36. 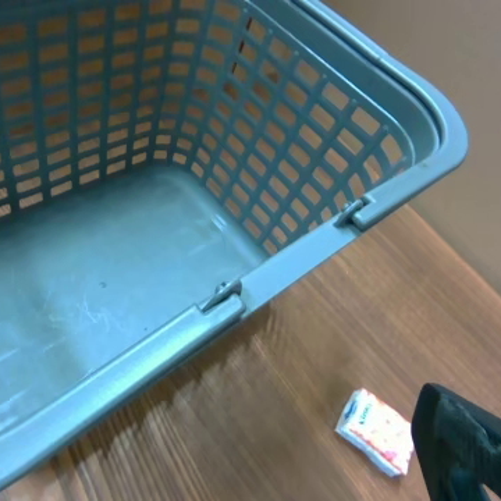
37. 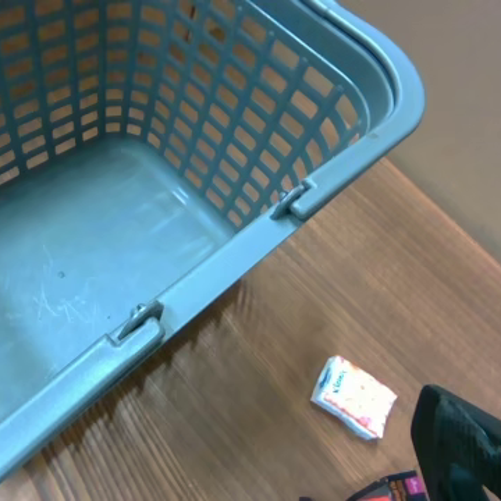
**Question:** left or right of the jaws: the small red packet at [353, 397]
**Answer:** right

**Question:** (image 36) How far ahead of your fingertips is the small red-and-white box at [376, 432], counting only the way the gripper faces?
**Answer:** 24.9 cm

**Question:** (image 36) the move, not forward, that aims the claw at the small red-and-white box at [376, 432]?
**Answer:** 18.6 cm right; 28.3 cm down

